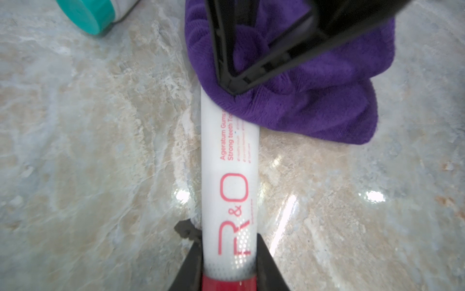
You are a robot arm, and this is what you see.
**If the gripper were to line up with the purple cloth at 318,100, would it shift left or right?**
right

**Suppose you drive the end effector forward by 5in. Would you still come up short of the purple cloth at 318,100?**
nope

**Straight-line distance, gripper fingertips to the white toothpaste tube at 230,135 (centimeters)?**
about 5.6cm

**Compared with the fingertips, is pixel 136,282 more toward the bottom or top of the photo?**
bottom

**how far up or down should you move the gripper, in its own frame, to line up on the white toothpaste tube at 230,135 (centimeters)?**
5.1cm up

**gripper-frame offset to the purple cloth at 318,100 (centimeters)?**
6.2cm right, 6.3cm up and 5.4cm forward

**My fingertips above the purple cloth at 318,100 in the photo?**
nope

